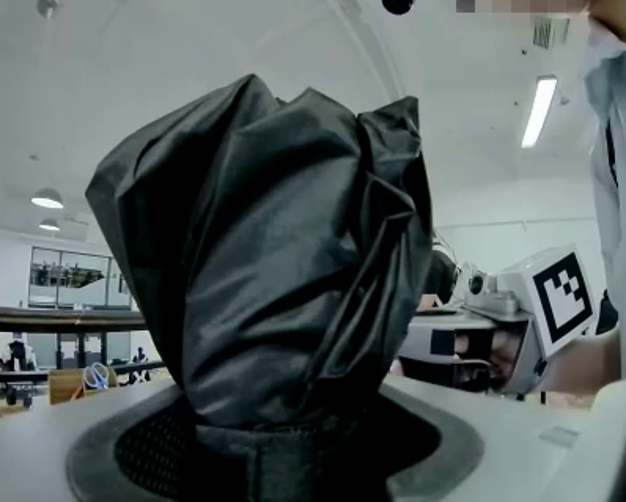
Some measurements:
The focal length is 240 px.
As for the point at [162, 73] and the point at [348, 96], the farther away is the point at [348, 96].
The camera depth at the point at [460, 203] is 4.03 m.
The camera sees the point at [77, 167] at a depth of 3.16 m.
Relative to the camera, the point at [76, 120] sits at a depth of 2.21 m.
The direct distance between the point at [77, 167] and the point at [375, 59] works out to 5.30 m.
The depth of the point at [460, 155] exceeds that of the point at [375, 59] by 1.76 m.
The segment joining the point at [162, 73] and the point at [460, 203] has a length of 4.98 m.
